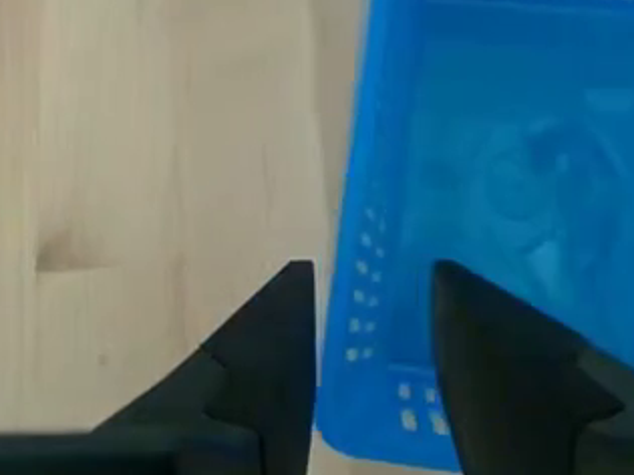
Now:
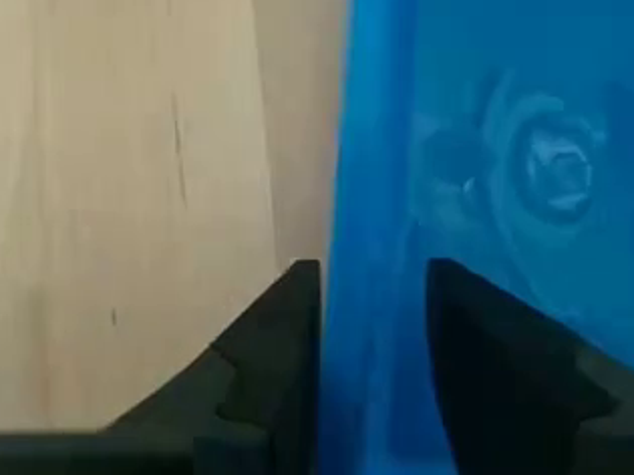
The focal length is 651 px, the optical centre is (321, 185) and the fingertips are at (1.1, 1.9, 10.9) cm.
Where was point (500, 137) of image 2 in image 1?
[470, 163]
